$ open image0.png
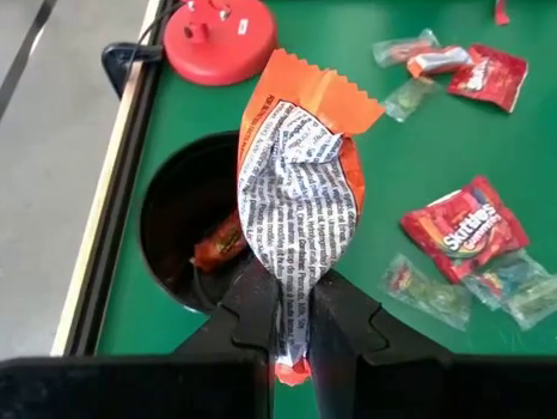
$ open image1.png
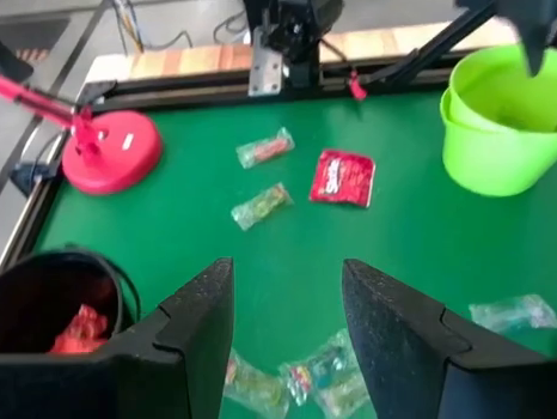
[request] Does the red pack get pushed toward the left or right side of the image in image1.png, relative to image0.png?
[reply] left
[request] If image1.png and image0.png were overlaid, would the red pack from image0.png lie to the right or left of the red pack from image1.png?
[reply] right
